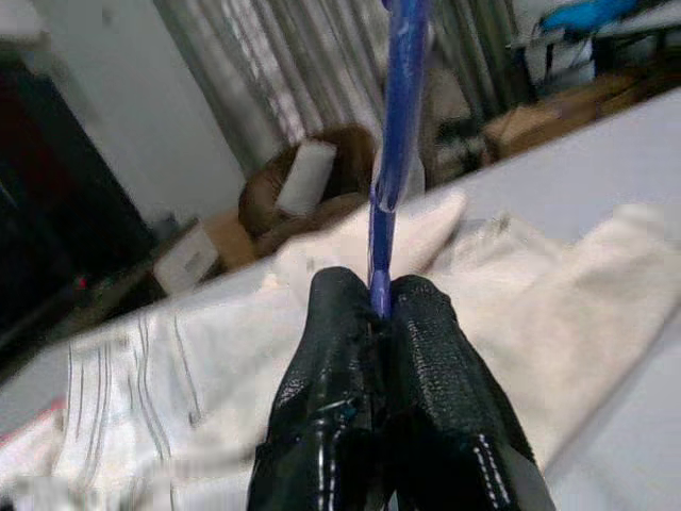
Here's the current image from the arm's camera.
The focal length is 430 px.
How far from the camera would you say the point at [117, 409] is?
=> I'd say 364 millimetres.
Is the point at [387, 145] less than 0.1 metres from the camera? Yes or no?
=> yes
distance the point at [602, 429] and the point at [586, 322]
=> I get 66 millimetres.
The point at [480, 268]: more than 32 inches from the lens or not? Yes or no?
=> no
